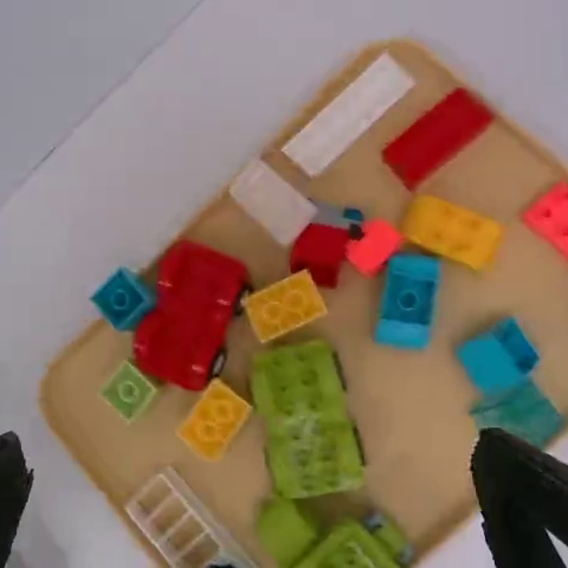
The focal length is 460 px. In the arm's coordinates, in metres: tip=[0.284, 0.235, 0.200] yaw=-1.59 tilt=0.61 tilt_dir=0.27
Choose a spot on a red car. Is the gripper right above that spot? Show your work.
Red car: at (191, 312)
Going straight down, the gripper lands at: (313, 382)
Error right in the image ≈ -0.081 m
Error up in the image ≈ 0.045 m
Image right, in the arm's axes = (cos(yaw), sin(yaw)) = (cos(-1.59), sin(-1.59)) = (-0.019, -1.000)
Image up, in the arm's axes = (-sin(yaw), cos(yaw)) = (1.000, -0.019)
Move = error right · image right + error up · image up = -0.081 · (-0.019, -1.000) + 0.045 · (1.000, -0.019) = (0.047, 0.080) m
Goal = tip + move = (0.284, 0.235) + (0.047, 0.080) = (0.331, 0.315) m
Length of the move = √(0.047² + 0.080²) = 0.093 m
Lined up (within 0.02 m)? 0.093 ≥ 0.02, so no
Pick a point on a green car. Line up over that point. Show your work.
Green car: at (304, 417)
Going straight down, the gripper lands at: (313, 382)
Error right in the image ≈ -0.006 m
Error up in the image ≈ -0.023 m
Image right, in the arm's axes = (cos(yaw), sin(yaw)) = (cos(-1.59), sin(-1.59)) = (-0.019, -1.000)
Image up, in the arm's axes = (-sin(yaw), cos(yaw)) = (1.000, -0.019)
Move = error right · image right + error up · image up = -0.006 · (-0.019, -1.000) + (-0.023) · (1.000, -0.019) = (-0.023, 0.006) m
Goal = tip + move = (0.284, 0.235) + (-0.023, 0.006) = (0.261, 0.241) m
Length of the move = √((-0.023)² + 0.006²) = 0.024 m
Already lined up (within 0.02 m)? 0.024 ≥ 0.02, so no
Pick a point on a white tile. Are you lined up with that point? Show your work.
White tile: at (348, 115)
Going straight down, the gripper lands at: (313, 382)
Error right in the image ≈ 0.027 m
Error up in the image ≈ 0.183 m
Image right, in the arm's axes = (cos(yaw), sin(yaw)) = (cos(-1.59), sin(-1.59)) = (-0.019, -1.000)
Image up, in the arm's axes = (-sin(yaw), cos(yaw)) = (1.000, -0.019)
Move = error right · image right + error up · image up = 0.027 · (-0.019, -1.000) + 0.183 · (1.000, -0.019) = (0.182, -0.030) m
Goal = tip + move = (0.284, 0.235) + (0.182, -0.030) = (0.466, 0.205) m
Length of the move = √(0.182² + (-0.030)²) = 0.184 m
Lined up (within 0.02 m)? 0.184 ≥ 0.02, so no
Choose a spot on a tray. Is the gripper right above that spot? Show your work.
Tray: at (406, 410)
Going straight down, the gripper lands at: (313, 382)
Error right in the image ≈ 0.060 m
Error up in the image ≈ -0.020 m
Image right, in the arm's axes = (cos(yaw), sin(yaw)) = (cos(-1.59), sin(-1.59)) = (-0.019, -1.000)
Image up, in the arm's axes = (-sin(yaw), cos(yaw)) = (1.000, -0.019)
Move = error right · image right + error up · image up = 0.060 · (-0.019, -1.000) + (-0.020) · (1.000, -0.019) = (-0.021, -0.060) m
Goal = tip + move = (0.284, 0.235) + (-0.021, -0.060) = (0.263, 0.175) m
Length of the move = √((-0.021)² + (-0.060)²) = 0.064 m
Lined up (within 0.02 m)? 0.064 ≥ 0.02, so no
